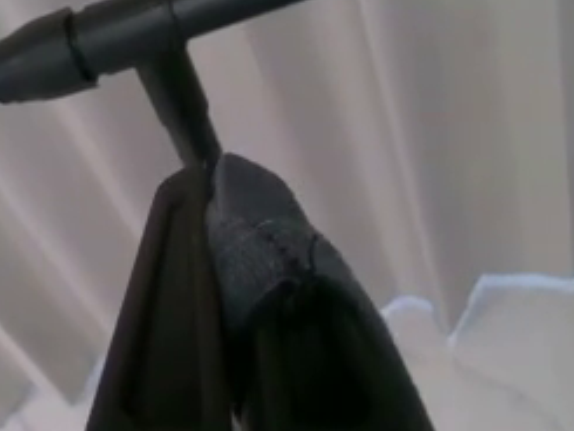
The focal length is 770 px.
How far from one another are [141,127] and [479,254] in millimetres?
690

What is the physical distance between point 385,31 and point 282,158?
25.3 centimetres

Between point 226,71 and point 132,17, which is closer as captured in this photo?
point 132,17

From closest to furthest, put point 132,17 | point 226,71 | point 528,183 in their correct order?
point 132,17 → point 226,71 → point 528,183

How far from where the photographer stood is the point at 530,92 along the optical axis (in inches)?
47.59

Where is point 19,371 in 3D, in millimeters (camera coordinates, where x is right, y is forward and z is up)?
(-560, 1540, -329)

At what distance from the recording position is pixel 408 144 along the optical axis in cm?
121.7

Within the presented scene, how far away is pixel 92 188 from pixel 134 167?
9.8cm

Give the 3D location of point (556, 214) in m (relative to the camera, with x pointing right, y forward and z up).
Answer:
(0.444, 1.397, 0.002)

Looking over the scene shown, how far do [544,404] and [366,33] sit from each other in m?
0.709

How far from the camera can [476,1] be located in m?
1.090

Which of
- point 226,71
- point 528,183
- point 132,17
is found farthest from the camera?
point 528,183

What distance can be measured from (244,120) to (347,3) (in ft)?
0.788

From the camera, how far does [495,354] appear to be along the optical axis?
1446mm

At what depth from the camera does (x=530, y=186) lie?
53.41 inches

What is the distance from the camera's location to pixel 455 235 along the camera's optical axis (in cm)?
141.3

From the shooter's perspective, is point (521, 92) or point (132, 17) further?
point (521, 92)

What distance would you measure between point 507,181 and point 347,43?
425 mm

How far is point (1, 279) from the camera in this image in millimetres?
1351

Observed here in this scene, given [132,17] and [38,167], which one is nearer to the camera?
[132,17]

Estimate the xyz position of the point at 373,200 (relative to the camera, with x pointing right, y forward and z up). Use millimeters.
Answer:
(138, 1343, 26)

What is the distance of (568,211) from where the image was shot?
4.531 ft

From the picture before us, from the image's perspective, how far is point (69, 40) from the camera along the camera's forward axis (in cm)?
31.8
